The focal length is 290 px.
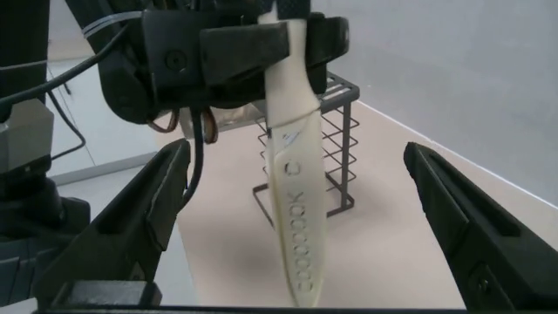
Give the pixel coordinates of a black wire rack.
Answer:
(336, 149)

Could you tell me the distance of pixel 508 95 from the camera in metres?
0.48

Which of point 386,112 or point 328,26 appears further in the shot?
point 386,112

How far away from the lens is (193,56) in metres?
0.15

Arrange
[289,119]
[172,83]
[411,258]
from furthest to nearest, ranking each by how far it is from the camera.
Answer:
[411,258] > [172,83] > [289,119]

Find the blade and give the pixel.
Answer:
[296, 209]

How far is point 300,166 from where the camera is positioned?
0.12m

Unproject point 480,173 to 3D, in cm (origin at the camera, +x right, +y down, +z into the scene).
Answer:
(40.1, 3.5, 55.5)

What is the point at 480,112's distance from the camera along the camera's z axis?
0.53m

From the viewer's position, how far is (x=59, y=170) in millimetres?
1753

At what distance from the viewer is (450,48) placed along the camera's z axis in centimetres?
54.8

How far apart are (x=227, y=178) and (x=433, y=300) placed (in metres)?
0.38

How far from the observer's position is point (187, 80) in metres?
0.15

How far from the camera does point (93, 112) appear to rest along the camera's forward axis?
165.4 centimetres

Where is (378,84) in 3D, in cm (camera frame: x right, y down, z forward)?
(26.6, -18.5, 74.1)

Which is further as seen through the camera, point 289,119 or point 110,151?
point 110,151

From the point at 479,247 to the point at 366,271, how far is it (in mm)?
341

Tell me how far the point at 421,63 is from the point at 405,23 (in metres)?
0.09

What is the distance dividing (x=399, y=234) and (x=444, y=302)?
10.9cm
